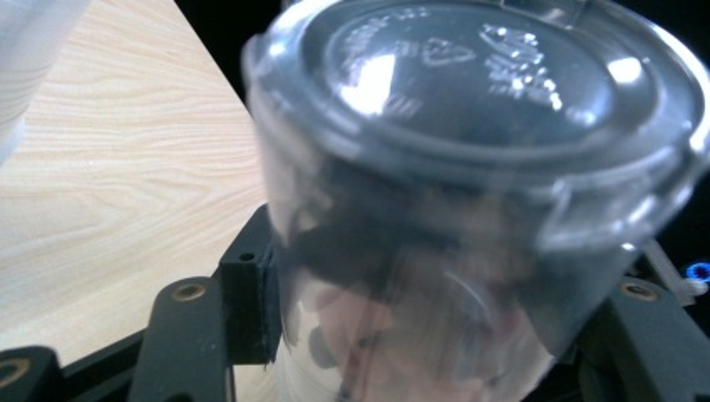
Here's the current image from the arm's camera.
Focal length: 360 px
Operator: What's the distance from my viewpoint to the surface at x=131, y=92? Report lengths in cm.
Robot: Approximately 34.9 centimeters.
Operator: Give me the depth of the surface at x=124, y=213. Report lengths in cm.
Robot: About 26.9 centimeters.
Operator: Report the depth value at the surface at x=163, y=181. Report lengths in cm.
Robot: About 32.1 centimeters.
